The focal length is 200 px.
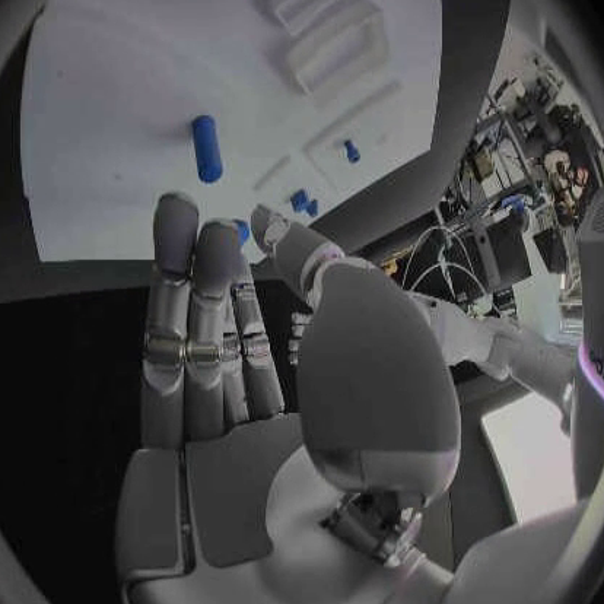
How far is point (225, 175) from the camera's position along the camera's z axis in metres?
0.172

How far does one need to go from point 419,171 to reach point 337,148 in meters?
0.233

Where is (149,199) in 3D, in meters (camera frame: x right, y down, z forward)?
(-0.147, -0.081, 0.144)

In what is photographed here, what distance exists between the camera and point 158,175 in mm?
129

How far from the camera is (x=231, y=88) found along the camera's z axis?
98 millimetres

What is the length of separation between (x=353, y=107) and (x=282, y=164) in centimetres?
8.8

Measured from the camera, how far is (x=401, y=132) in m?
0.197

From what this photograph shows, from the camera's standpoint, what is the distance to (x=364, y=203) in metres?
0.381

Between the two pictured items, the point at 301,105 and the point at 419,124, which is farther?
the point at 419,124

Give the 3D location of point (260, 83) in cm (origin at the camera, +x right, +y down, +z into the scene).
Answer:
(-2.7, -12.5, 10.5)

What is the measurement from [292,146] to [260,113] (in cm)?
5.3

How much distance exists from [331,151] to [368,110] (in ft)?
0.181

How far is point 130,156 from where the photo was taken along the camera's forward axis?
0.095 m

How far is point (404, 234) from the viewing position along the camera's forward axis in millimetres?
1236

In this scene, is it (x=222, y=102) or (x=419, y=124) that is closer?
(x=222, y=102)

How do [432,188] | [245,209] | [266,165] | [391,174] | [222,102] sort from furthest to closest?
[432,188] > [391,174] > [245,209] > [266,165] > [222,102]

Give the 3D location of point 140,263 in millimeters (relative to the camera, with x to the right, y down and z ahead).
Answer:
(-236, -46, 225)

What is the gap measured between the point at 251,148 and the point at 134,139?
102 millimetres

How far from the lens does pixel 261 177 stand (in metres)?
0.198

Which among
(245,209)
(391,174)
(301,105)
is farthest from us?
(391,174)

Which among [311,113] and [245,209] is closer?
[311,113]

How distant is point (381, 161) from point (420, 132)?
0.068 meters

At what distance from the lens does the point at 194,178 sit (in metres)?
0.155
